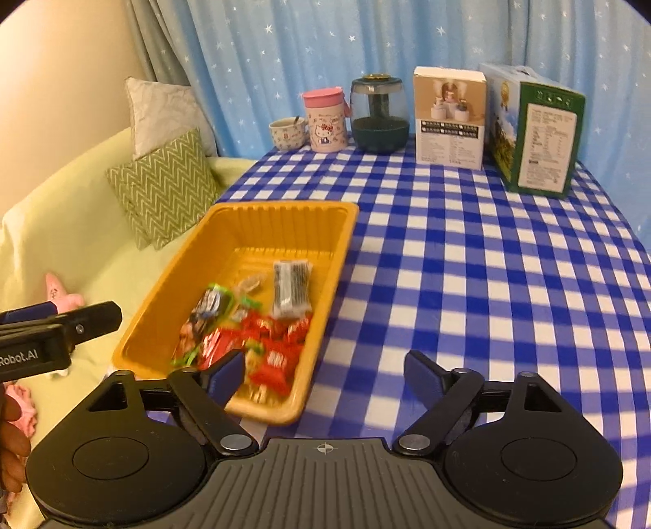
If this were one lens of a stereo pair, which would show the larger disparity between left and right images: the black-and-white wrapped bar or the pink-lidded cartoon cup? the black-and-white wrapped bar
Would the green box @ (537, 134) be left of centre in a horizontally flipped copy of this image? yes
Scanning this image left to right, as in English, would you reach the green box @ (537, 134) after or before the centre? after
